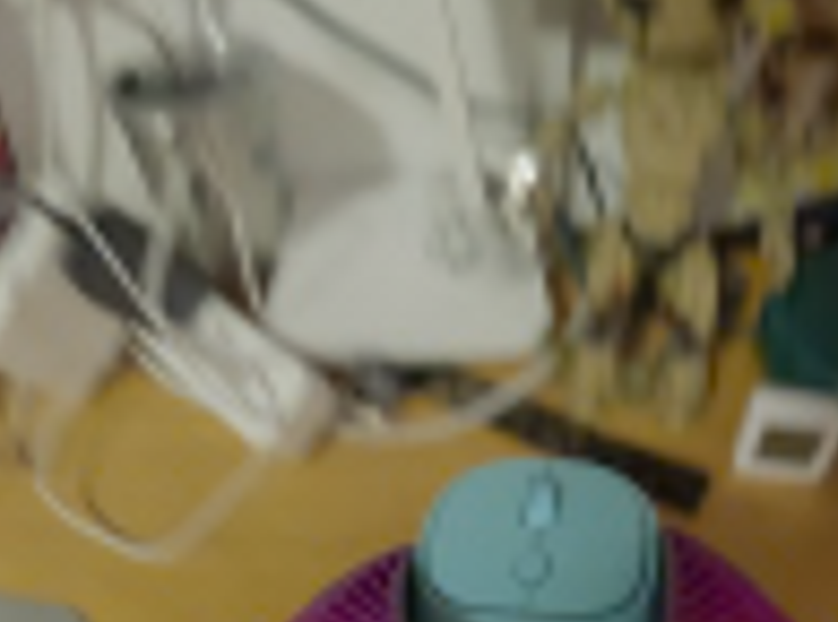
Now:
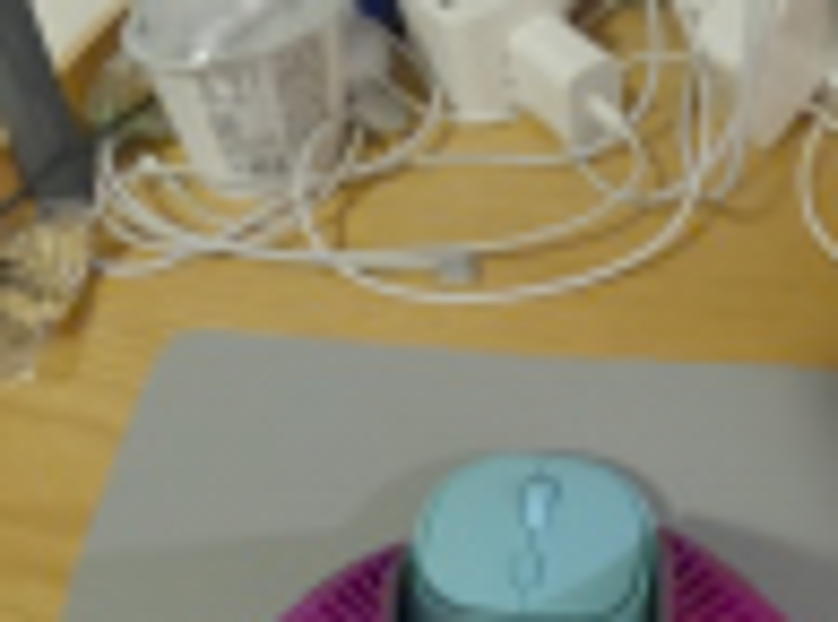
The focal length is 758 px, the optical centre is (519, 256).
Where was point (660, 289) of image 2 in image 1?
out of view
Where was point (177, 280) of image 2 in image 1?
out of view
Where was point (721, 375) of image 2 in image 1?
out of view
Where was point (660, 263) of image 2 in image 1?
out of view
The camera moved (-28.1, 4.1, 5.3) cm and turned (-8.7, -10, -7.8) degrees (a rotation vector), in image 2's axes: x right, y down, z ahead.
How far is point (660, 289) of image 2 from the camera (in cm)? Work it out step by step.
Same point in image 1: out of view, so can't triangulate
Depth by eye ≈ 27.4 cm
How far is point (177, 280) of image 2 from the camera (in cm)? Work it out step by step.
Same point in image 1: out of view, so can't triangulate
Depth by eye ≈ 28.0 cm
